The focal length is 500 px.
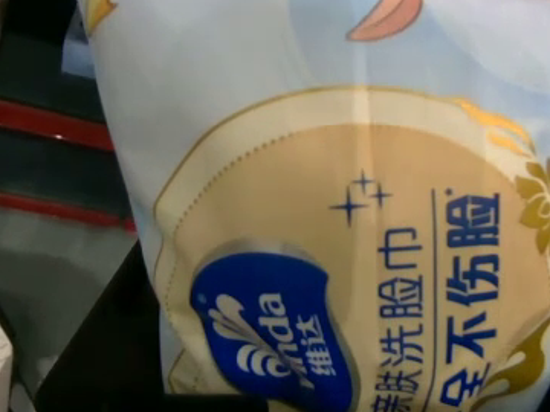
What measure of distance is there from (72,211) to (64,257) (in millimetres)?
147

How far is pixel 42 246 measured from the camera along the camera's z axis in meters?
1.109

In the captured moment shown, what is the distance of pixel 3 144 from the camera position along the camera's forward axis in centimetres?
97.7

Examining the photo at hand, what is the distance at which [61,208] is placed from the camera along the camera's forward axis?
1.017 metres

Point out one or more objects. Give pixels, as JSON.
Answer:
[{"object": "pack", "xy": [379, 180]}]

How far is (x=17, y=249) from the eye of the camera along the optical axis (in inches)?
43.12

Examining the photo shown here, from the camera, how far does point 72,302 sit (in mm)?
1121

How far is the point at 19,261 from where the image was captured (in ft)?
3.594

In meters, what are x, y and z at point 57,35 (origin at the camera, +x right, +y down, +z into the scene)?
(-0.296, -0.232, 0.688)

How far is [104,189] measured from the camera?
3.381ft

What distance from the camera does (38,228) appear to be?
110.9 cm

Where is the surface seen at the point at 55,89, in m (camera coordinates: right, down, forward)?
(-0.293, -0.156, 0.680)
